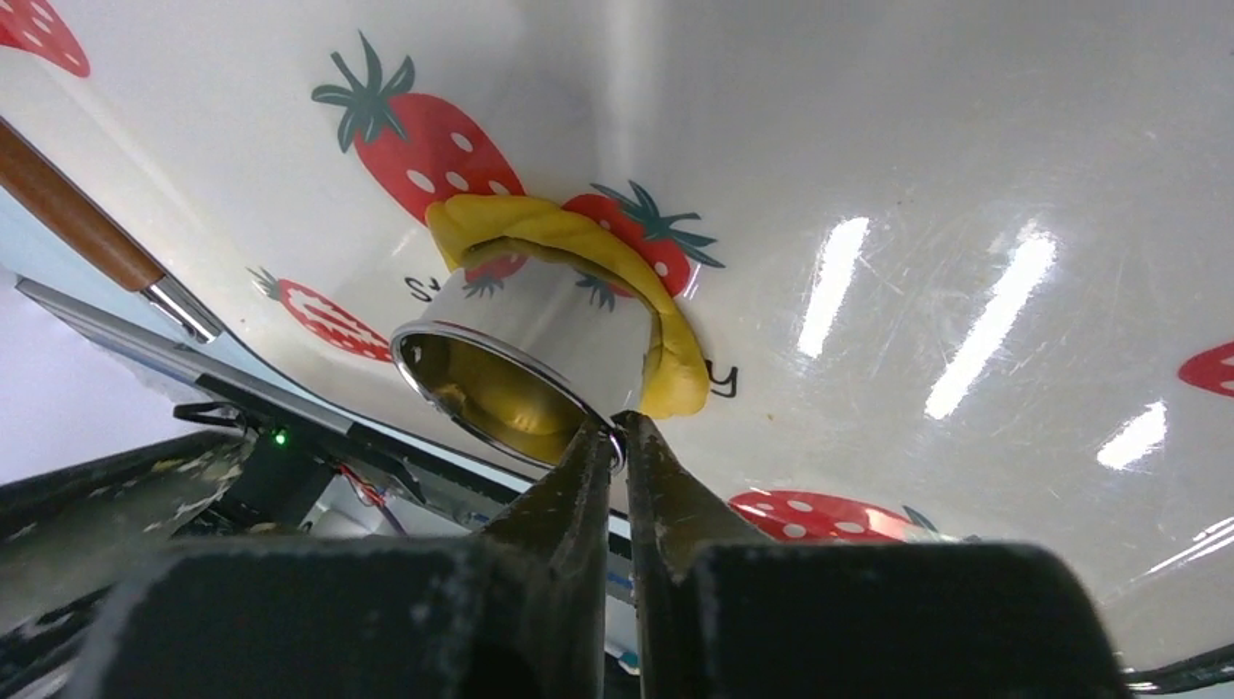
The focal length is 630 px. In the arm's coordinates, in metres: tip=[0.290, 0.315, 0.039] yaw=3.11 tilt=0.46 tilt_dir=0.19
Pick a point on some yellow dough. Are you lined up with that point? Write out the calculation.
Yellow dough: at (473, 222)
Spot straight below the gripper: (650, 367)
Gap right in the image ~ -0.043 m
Gap up in the image ~ 0.035 m
Image right, in the arm's axes = (cos(yaw), sin(yaw)) = (cos(3.11), sin(3.11)) = (-1.000, 0.032)
Image up, in the arm's axes = (-sin(yaw), cos(yaw)) = (-0.032, -1.000)
Move = gap right * image right + gap up * image up = -0.043 * (-1.000, 0.032) + 0.035 * (-0.032, -1.000) = (0.042, -0.036) m
Target = tip + move = (0.290, 0.315) + (0.042, -0.036) = (0.332, 0.279) m
Distance to move = sqrt(0.042**2 + (-0.036)**2) = 0.055 m
Lined up (within 0.02 m)? 0.055 >= 0.02, so no
